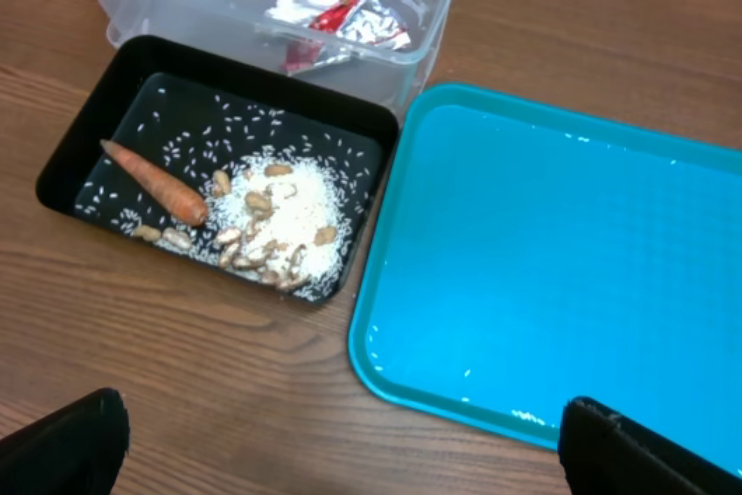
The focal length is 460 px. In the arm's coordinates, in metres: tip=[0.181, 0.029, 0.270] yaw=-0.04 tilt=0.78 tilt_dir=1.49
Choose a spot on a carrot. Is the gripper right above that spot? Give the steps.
Carrot: at (156, 184)
Where the gripper would land: (328, 409)
Offset right in the picture ~ -0.155 m
Offset up in the picture ~ 0.183 m
Picture right, in the arm's axes = (cos(yaw), sin(yaw)) = (cos(-0.04), sin(-0.04)) = (0.999, -0.040)
Picture up, in the arm's axes = (-sin(yaw), cos(yaw)) = (0.040, 0.999)
Move = offset right * picture right + offset up * picture up = -0.155 * (0.999, -0.040) + 0.183 * (0.040, 0.999) = (-0.148, 0.189) m
Goal = tip + move = (0.181, 0.029) + (-0.148, 0.189) = (0.033, 0.218) m
Distance to move = sqrt((-0.148)**2 + 0.189**2) = 0.240 m
Lined up (within 0.02 m)? 0.240 >= 0.02, so no
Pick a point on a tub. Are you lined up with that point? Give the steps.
Tub: at (163, 25)
Where the gripper would land: (328, 409)
Offset right in the picture ~ -0.165 m
Offset up in the picture ~ 0.337 m
Picture right, in the arm's axes = (cos(yaw), sin(yaw)) = (cos(-0.04), sin(-0.04)) = (0.999, -0.040)
Picture up, in the arm's axes = (-sin(yaw), cos(yaw)) = (0.040, 0.999)
Move = offset right * picture right + offset up * picture up = -0.165 * (0.999, -0.040) + 0.337 * (0.040, 0.999) = (-0.151, 0.343) m
Goal = tip + move = (0.181, 0.029) + (-0.151, 0.343) = (0.030, 0.372) m
Distance to move = sqrt((-0.151)**2 + 0.343**2) = 0.375 m
Lined up (within 0.02 m)? 0.375 >= 0.02, so no
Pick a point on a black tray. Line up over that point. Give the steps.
Black tray: at (79, 156)
Where the gripper would land: (328, 409)
Offset right in the picture ~ -0.228 m
Offset up in the picture ~ 0.209 m
Picture right, in the arm's axes = (cos(yaw), sin(yaw)) = (cos(-0.04), sin(-0.04)) = (0.999, -0.040)
Picture up, in the arm's axes = (-sin(yaw), cos(yaw)) = (0.040, 0.999)
Move = offset right * picture right + offset up * picture up = -0.228 * (0.999, -0.040) + 0.209 * (0.040, 0.999) = (-0.219, 0.218) m
Goal = tip + move = (0.181, 0.029) + (-0.219, 0.218) = (-0.038, 0.247) m
Distance to move = sqrt((-0.219)**2 + 0.218**2) = 0.309 m
Lined up already (within 0.02 m)? 0.309 >= 0.02, so no
